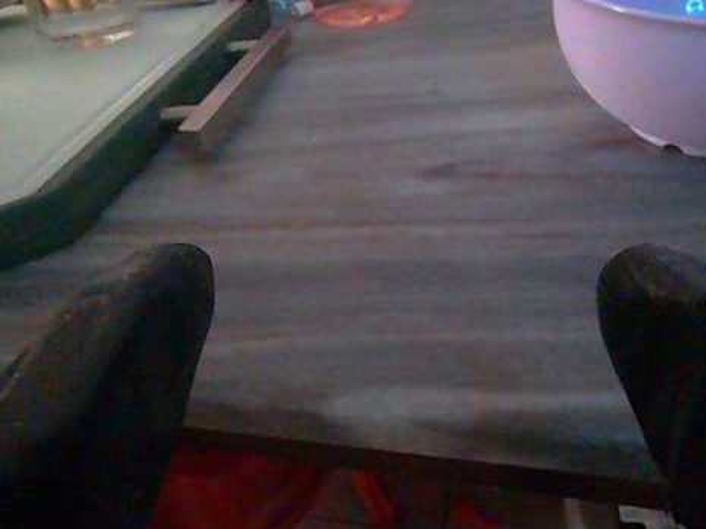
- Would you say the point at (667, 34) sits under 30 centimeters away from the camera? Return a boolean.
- true
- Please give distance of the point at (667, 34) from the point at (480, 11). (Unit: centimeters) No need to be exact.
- 22 centimeters
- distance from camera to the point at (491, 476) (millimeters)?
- 144 millimeters
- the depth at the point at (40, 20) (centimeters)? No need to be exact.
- 36 centimeters
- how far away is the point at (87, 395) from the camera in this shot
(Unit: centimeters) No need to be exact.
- 6 centimeters
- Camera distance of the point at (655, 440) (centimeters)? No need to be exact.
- 8 centimeters
